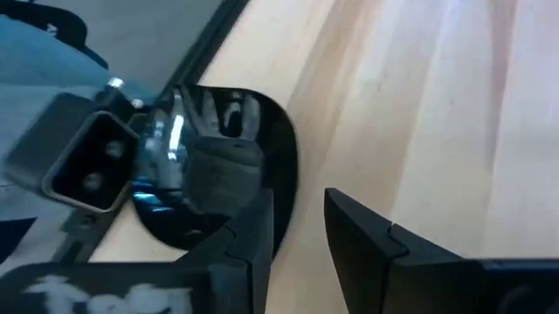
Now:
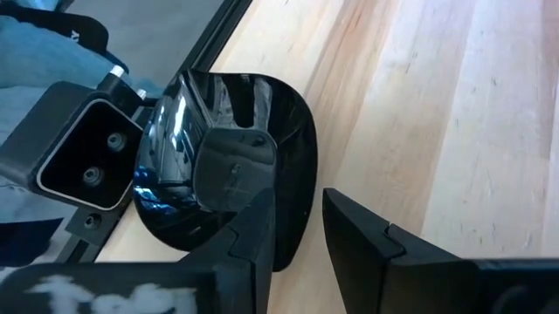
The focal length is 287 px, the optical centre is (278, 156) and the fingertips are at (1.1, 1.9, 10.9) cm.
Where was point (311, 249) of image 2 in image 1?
[294, 246]
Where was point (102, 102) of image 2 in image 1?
[104, 114]
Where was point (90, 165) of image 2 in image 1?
[91, 171]
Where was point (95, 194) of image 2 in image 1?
[94, 197]
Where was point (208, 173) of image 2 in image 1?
[198, 177]
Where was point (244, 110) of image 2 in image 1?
[233, 122]
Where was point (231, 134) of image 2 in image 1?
[220, 143]
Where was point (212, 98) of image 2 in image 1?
[202, 109]
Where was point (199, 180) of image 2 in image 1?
[191, 184]
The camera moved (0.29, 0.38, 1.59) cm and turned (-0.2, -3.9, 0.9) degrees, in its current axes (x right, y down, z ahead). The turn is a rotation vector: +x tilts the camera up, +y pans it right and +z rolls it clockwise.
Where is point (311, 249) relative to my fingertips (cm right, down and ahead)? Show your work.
Same point in image 1: (294, 246)
Lens distortion: small
Corrected for the turn = (294, 246) rotated by (0.2, 3.9, -0.9) degrees = (315, 245)
Shift in x = 315 - 311 = 4 px, too small to triangulate
Estimated depth ~ 13.0 cm
Right of the camera = (x - centre x) * depth / focal length = (311 - 278) * 13.0 / 287 = 1.5 cm
Down from the camera = (y - centre y) * depth / focal length = (249 - 156) * 13.0 / 287 = 4.2 cm
From the fingertips = (right, down, depth) - fingertips = (1.5, 4.2, 13.0) - (1.1, 1.9, 10.9) = (0.4, 2.3, 2.1) cm
Between the fingers? no
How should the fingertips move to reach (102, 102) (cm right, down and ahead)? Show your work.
Same point in image 1: (104, 114)
Lens distortion: small
Corrected for the turn = (104, 114) rotated by (0.2, 3.9, -0.9) degrees = (129, 117)
Shift in x = 129 - 102 = 27 px
Pixels from centre = 129 - 278 = -149 px
Depth = (focal length * move right - pixels from centre * move ahead) / shift = (287 * 0.29 - (-149) * 1.59) / 27 = (83.23 - (-236.91)) / 27 = 320.14 / 27 = 11.9 cm
Right of the camera = (x - centre x) * depth / focal length = (102 - 278) * 11.9 / 287 = -7.3 cm
Down from the camera = (y - centre y) * depth / focal length = (102 - 156) * 11.9 / 287 = -2.2 cm
From the fingertips = (right, down, depth) - fingertips = (-7.3, -2.2, 11.9) - (1.1, 1.9, 10.9) = (-8.4, -4.1, 1.0) cm
Between the fingers? no
